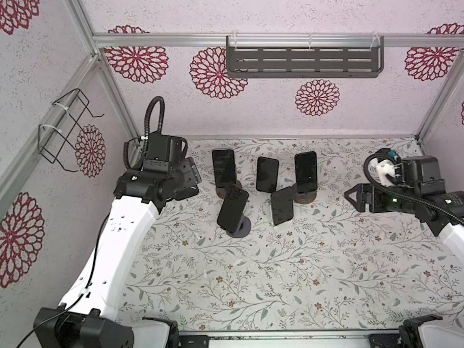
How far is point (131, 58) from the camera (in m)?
1.007
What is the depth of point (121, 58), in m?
1.006
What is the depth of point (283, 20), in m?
0.917
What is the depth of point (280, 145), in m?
1.214
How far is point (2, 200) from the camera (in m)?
0.607
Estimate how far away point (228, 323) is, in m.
0.801
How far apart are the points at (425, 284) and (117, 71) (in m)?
1.191
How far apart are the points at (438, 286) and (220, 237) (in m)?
0.656
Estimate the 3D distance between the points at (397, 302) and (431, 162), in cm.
46.4
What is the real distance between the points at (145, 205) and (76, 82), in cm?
60.6
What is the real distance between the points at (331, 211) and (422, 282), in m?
0.331
